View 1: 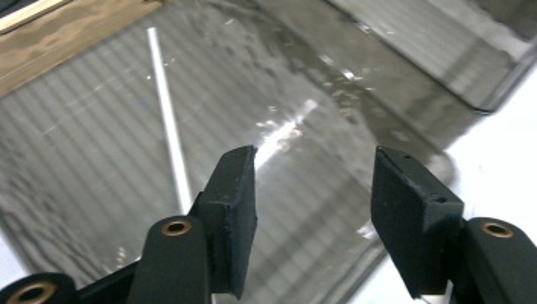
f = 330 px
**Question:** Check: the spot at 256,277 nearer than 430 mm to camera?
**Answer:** yes

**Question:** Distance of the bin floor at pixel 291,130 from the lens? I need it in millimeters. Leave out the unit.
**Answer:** 235

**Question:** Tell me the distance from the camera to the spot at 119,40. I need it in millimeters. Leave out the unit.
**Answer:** 261

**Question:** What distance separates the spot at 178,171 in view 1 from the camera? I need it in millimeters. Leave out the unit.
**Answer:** 219

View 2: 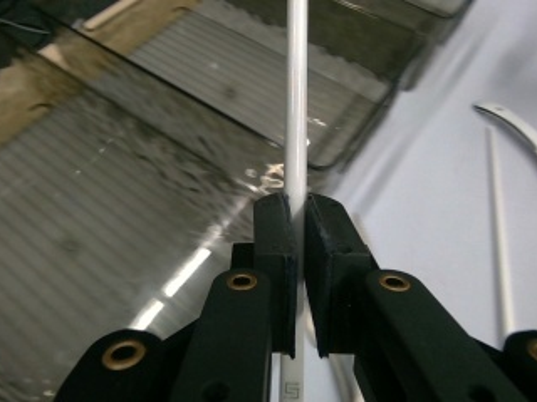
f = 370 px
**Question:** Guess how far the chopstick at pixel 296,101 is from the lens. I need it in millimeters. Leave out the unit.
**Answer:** 112

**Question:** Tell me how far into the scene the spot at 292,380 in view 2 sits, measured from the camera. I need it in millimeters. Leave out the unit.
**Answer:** 95

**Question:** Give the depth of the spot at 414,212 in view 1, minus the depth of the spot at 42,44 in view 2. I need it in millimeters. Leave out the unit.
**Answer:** -195

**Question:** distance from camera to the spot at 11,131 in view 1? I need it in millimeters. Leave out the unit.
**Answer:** 228

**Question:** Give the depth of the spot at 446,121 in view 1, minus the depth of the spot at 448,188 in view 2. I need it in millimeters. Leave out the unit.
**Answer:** -51

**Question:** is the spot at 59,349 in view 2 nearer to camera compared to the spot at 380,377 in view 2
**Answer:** no

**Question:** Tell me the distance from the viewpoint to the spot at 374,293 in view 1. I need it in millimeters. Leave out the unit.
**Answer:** 192

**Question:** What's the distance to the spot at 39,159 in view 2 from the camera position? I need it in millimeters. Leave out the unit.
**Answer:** 284

